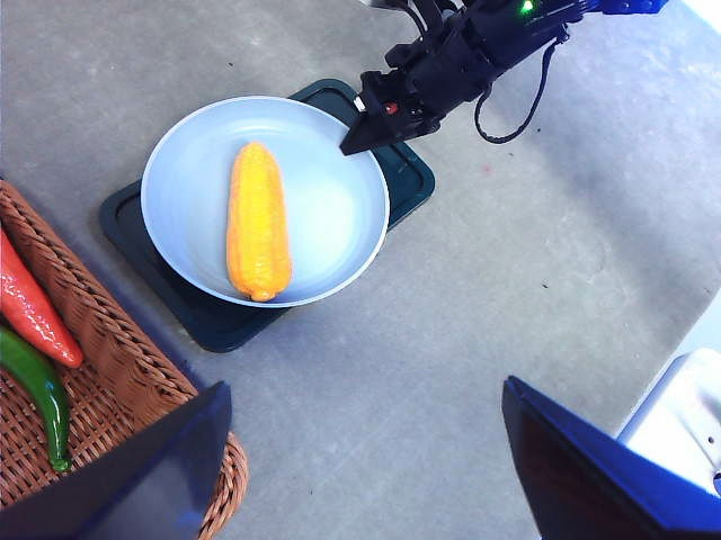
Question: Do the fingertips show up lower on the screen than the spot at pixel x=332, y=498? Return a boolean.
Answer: false

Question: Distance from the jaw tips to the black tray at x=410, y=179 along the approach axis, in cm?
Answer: roughly 40.0 centimetres

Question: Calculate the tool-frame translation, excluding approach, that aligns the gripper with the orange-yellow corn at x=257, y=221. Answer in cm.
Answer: left: 8.8 centimetres / down: 3.2 centimetres

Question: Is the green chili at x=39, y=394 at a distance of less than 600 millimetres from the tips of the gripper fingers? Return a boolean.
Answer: true

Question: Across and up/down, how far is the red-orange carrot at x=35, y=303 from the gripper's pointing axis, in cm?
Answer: left: 22.3 centimetres / down: 6.9 centimetres

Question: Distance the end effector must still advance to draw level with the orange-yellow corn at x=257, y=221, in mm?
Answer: roughly 280 millimetres

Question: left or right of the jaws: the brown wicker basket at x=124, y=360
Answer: left

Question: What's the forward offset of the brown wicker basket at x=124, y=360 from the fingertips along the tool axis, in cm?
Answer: roughly 18.5 centimetres

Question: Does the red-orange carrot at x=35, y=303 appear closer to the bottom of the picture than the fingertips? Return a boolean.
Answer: false

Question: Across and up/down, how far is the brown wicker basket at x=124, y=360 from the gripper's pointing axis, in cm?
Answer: left: 15.9 centimetres / down: 10.0 centimetres

